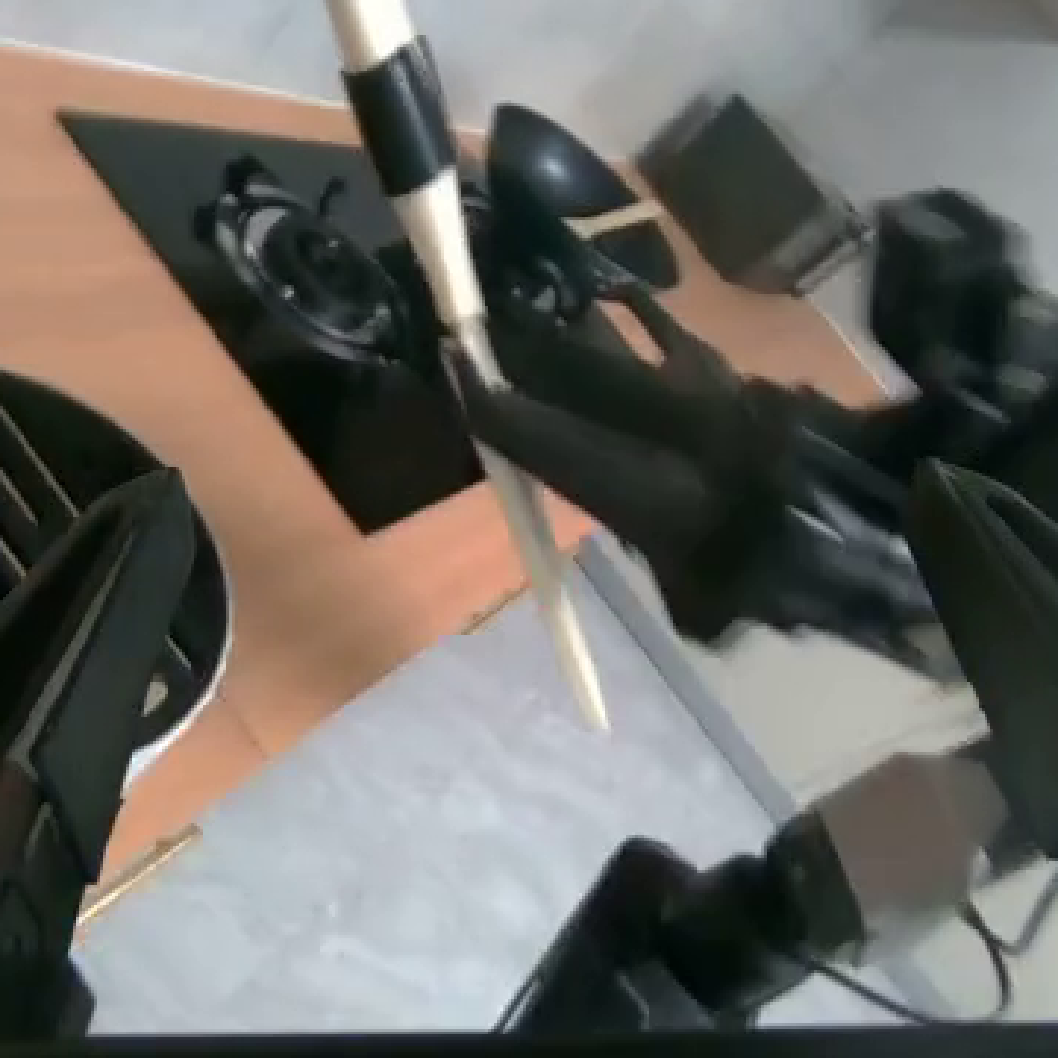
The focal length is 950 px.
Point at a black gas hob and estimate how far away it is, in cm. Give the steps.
Location: (339, 351)
Edge pixels: (202, 127), (466, 484)
Size in pixels = sqrt((466 - 202)^2 + (484 - 127)^2) = 444 px
True size: about 41.3 cm
Depth = focal length * true size / size in pixels = 950 * 41.3 / 444 = 88.4 cm
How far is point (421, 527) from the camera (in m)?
0.806
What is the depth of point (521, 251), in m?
0.995
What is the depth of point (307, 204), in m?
0.933
